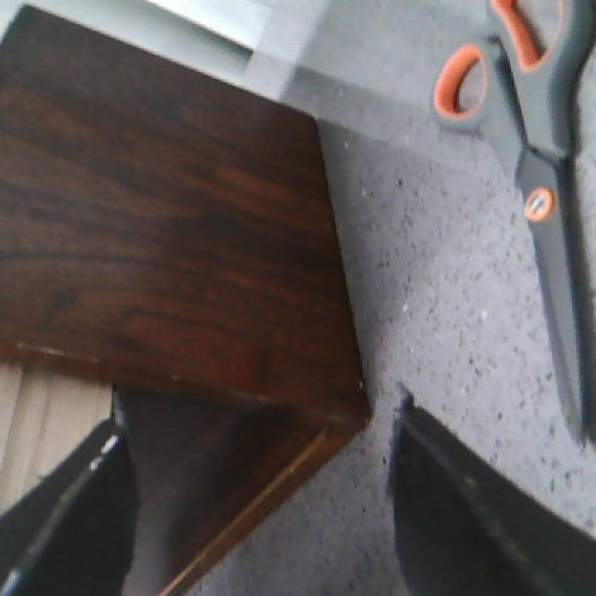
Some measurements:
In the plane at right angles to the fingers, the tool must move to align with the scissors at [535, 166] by 9.3 cm to the right and 3.7 cm up.
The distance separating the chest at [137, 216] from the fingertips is 20.4 cm.
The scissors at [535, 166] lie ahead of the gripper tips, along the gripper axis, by 10.7 cm.
